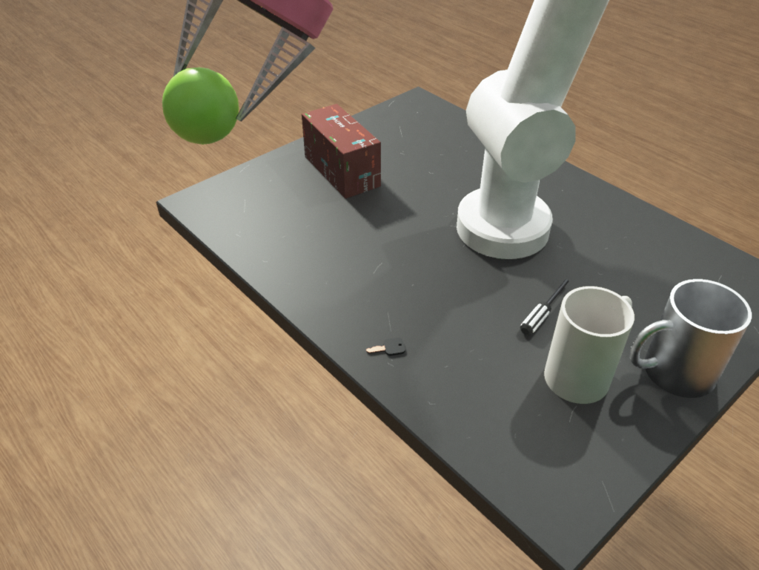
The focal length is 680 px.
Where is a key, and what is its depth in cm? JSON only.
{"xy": [390, 347], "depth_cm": 79.9}
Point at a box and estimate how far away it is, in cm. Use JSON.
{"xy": [342, 150], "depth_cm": 97.2}
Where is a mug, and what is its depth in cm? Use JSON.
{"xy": [690, 346], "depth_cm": 70.4}
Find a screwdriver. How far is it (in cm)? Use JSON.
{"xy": [539, 313], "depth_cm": 82.1}
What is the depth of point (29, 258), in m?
2.303
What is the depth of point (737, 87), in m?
3.198
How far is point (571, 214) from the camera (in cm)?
99.3
